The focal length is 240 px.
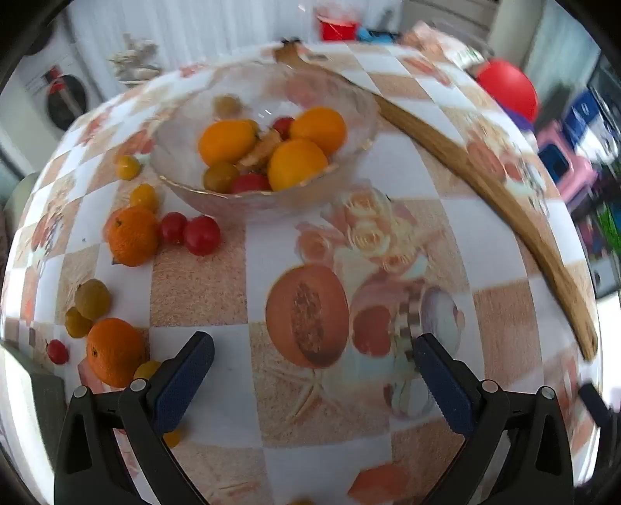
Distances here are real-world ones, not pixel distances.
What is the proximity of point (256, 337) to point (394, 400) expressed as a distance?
0.251 ft

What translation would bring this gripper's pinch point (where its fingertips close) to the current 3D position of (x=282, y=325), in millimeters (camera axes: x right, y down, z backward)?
(-15, -5, 16)

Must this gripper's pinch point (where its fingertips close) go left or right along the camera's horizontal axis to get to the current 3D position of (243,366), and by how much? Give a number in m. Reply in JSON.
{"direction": "left", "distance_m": 0.034}

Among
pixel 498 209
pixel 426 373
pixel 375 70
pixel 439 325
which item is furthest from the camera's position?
pixel 375 70

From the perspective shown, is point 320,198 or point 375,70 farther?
point 375,70

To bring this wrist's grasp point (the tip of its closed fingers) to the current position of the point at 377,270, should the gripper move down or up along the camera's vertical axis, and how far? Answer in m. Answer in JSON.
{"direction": "up", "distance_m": 0.032}

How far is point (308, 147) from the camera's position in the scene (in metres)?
0.11

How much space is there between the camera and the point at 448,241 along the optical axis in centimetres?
13.1

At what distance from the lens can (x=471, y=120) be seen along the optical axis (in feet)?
0.59

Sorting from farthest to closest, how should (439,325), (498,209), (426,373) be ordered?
(498,209) > (439,325) > (426,373)

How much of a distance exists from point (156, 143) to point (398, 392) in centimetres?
18.6

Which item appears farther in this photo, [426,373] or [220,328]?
[220,328]

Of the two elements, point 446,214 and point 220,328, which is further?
point 446,214

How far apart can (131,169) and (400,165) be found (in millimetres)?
212

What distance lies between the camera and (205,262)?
0.13 metres

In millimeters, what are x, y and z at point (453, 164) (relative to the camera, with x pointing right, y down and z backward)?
(106, -76, -146)

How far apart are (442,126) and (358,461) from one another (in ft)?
0.86

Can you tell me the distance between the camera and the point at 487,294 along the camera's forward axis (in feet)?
0.39

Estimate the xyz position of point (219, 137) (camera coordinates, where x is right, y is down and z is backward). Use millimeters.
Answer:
(-55, -76, -120)

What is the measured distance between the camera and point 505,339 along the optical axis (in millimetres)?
108

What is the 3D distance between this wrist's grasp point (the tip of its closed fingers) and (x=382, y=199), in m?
0.09

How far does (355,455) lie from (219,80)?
24.3 cm

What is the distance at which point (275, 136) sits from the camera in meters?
0.12

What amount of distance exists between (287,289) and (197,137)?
0.12 m

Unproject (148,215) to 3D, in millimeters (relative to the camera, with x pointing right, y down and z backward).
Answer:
(-97, -29, -115)

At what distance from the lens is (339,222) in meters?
0.14

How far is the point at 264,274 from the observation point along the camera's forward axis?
124 mm
